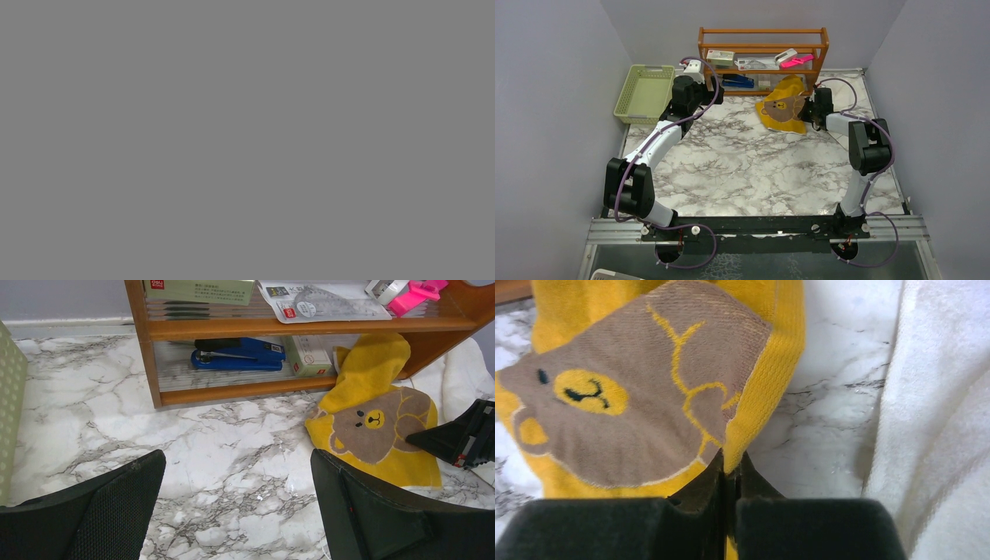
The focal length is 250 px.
Is the gap between the fingertips and the cream-white towel at (944, 426) smaller than 0.2 m?
=> Yes.
